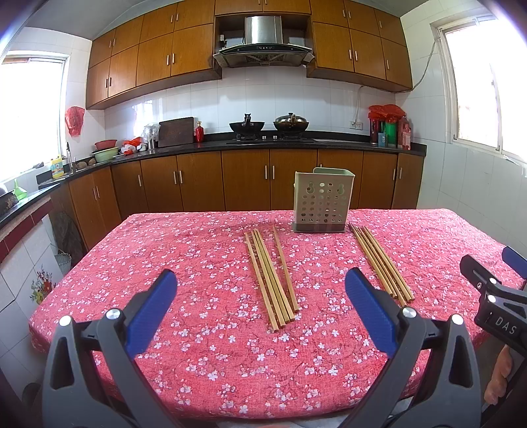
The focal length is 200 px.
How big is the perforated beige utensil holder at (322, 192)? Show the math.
Real size ~ 15.7 cm
Opposite edges: (322, 232), (325, 168)
Size in the image = sqrt((325 - 322)**2 + (232 - 168)**2) = 64 px
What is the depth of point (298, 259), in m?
0.374
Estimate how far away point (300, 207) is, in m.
0.453
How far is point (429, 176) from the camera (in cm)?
146.6
